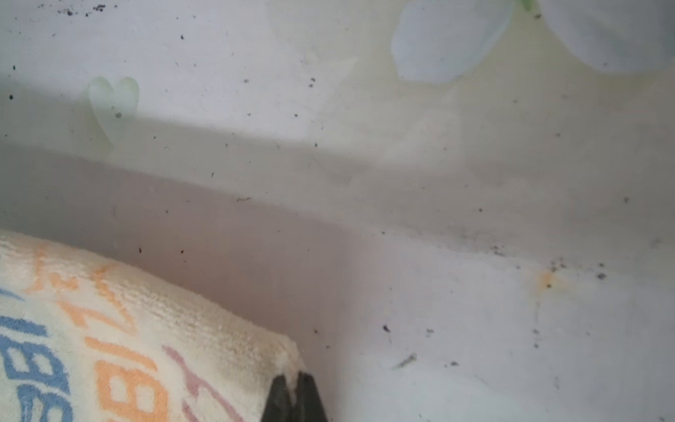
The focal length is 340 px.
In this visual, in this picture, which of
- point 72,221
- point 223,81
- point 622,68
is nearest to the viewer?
point 622,68

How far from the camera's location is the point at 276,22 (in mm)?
143

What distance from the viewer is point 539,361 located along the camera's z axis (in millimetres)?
137

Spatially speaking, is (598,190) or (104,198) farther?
(104,198)

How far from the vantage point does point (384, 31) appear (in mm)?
136

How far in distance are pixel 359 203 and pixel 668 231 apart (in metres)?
0.100

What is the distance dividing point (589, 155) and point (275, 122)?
116 millimetres

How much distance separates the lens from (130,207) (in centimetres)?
16.6

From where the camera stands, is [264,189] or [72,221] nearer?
[264,189]

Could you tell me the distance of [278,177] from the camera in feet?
0.490

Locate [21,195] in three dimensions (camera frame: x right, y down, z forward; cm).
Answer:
(-19.0, -0.9, 18.1)

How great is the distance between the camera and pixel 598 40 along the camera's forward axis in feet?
0.408

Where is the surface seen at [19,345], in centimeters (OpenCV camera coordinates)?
(-16.0, 6.3, 15.3)

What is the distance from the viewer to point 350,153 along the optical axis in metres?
0.143

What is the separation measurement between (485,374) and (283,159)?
0.113 m

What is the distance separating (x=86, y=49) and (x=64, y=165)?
0.061 metres

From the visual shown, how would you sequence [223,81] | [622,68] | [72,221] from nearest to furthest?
[622,68] < [223,81] < [72,221]

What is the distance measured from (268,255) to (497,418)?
108mm

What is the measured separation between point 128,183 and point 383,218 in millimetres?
131

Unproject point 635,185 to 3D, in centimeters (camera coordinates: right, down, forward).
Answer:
(9.7, -0.8, 12.7)

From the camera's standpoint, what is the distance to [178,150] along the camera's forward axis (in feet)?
0.517

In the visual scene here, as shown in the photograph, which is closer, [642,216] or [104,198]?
[642,216]

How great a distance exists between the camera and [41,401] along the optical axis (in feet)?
0.539
